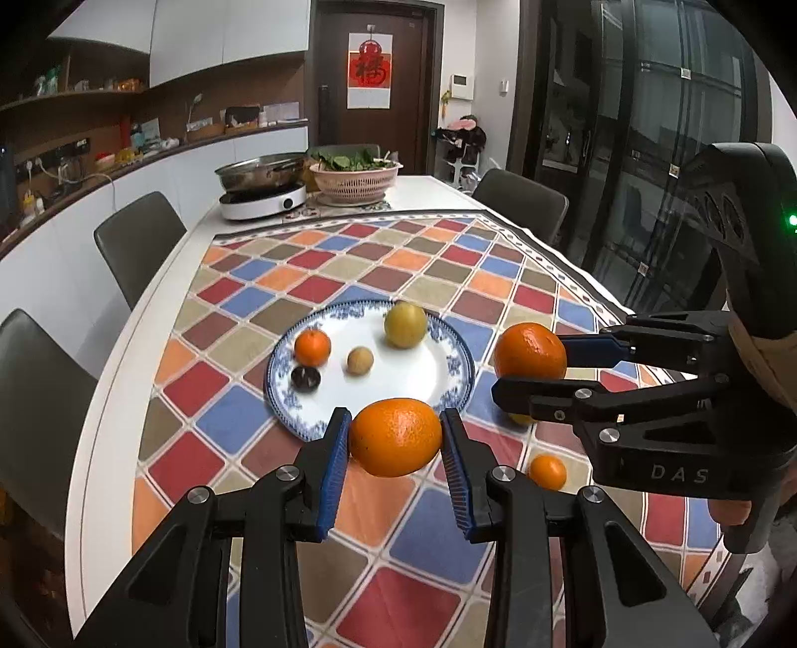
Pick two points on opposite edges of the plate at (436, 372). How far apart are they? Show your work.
True size ≈ 22.3 cm
Edges: (264, 384), (464, 342)
Size in the image = √((464 − 264)² + (384 − 342)²) = 204 px
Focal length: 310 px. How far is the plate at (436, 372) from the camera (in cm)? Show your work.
Distance from the camera = focal length × true size / size in the image = 310 × 22.3 / 204 = 33.9 cm
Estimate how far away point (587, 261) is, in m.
1.374
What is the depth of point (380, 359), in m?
0.337
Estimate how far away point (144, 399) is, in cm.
27.0
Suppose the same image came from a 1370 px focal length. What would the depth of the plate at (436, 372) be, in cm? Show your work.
Distance from the camera = focal length × true size / size in the image = 1370 × 22.3 / 204 = 149.8 cm
